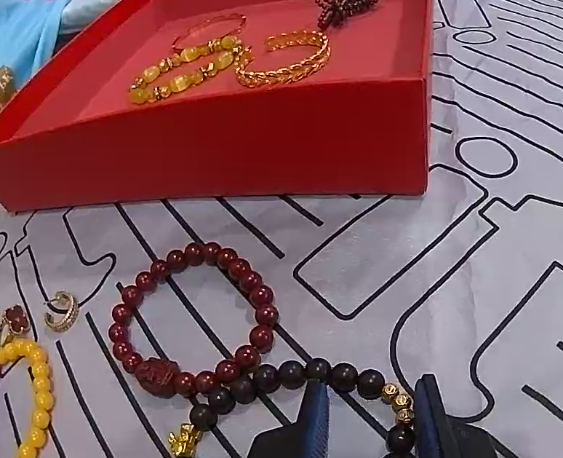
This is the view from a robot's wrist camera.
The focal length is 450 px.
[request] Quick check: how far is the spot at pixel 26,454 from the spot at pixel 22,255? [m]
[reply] Roughly 0.112 m in a straight line.
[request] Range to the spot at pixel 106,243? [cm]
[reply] About 19.7 cm.
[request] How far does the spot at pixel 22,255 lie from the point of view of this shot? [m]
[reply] About 0.213 m.
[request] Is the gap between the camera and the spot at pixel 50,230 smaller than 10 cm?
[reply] no
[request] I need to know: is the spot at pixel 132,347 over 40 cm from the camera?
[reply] no
